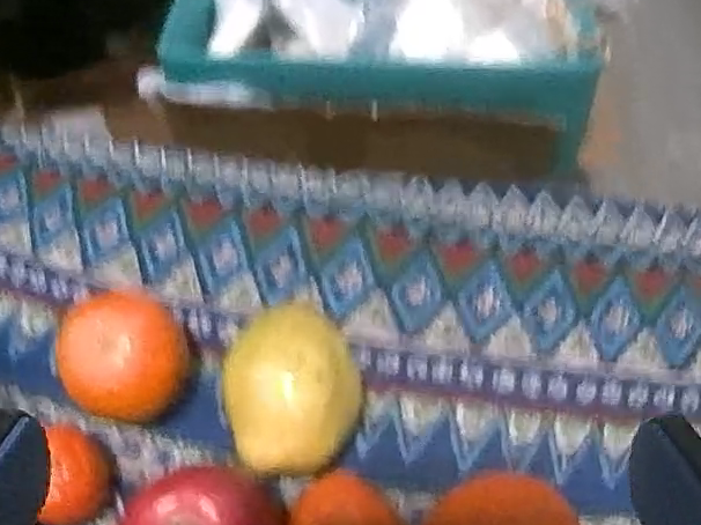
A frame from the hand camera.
Measured from the camera, the closer of the yellow pear at [289, 374] and the teal crate is the yellow pear.
For the yellow pear at [289, 374], the width is 6.0cm.
